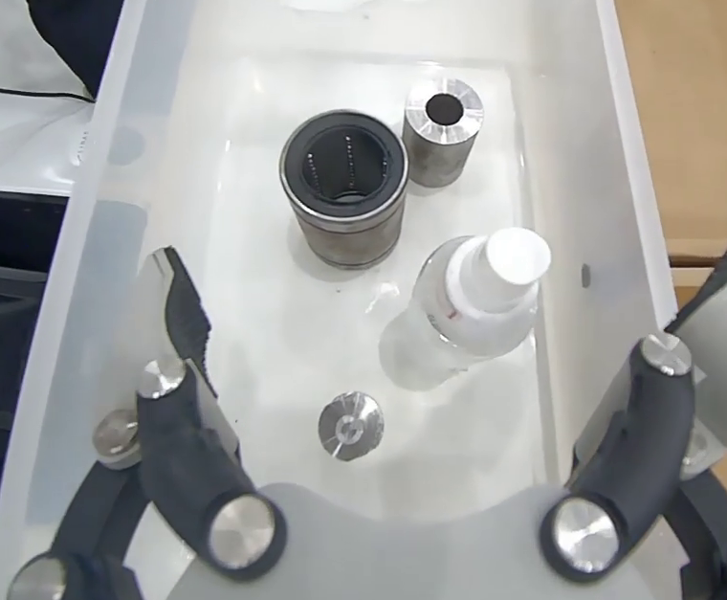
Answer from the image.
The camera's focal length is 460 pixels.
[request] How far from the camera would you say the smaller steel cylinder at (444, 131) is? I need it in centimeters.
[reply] 20 centimetres
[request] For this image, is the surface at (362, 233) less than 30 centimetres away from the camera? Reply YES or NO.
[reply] YES
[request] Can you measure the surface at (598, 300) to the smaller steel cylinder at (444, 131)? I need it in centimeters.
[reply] 10 centimetres
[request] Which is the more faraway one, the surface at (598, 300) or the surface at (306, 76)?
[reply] the surface at (306, 76)
